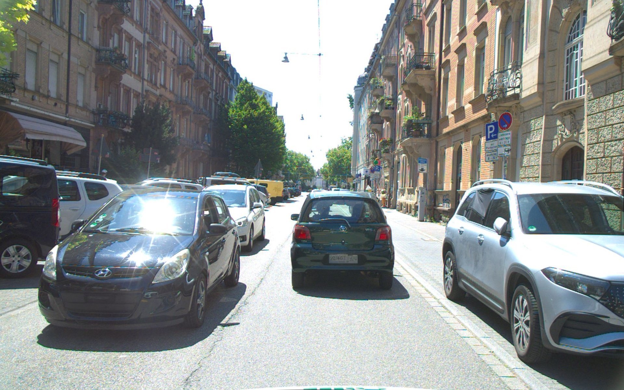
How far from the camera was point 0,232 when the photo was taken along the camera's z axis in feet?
21.8

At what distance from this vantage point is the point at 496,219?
5.93m

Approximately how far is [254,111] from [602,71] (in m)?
52.7

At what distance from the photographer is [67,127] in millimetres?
27588

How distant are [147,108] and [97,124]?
394 cm

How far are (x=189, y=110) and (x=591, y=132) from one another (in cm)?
4438

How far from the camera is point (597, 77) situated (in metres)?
11.4

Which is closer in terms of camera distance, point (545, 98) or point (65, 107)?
point (545, 98)

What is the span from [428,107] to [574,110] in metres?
17.3

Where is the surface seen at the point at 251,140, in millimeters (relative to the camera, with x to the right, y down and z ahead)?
(-8070, -5915, 64049)

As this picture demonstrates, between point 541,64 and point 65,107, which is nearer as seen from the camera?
point 541,64

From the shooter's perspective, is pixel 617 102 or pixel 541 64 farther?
pixel 541 64

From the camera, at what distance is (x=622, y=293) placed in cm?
434

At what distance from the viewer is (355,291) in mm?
7996

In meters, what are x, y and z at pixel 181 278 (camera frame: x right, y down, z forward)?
(-1.49, 0.91, 5.79)

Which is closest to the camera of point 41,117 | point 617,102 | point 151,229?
point 151,229

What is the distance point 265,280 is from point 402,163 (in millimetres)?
31516

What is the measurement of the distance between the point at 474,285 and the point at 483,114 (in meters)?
14.2

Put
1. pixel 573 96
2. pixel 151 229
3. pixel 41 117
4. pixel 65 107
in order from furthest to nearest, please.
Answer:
1. pixel 65 107
2. pixel 41 117
3. pixel 573 96
4. pixel 151 229

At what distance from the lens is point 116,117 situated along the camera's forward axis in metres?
32.9

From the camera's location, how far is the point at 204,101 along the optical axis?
61752 mm

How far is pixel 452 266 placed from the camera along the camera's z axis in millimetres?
7670

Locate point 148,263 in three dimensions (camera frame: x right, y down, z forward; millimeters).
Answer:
(-1795, 725, 5593)
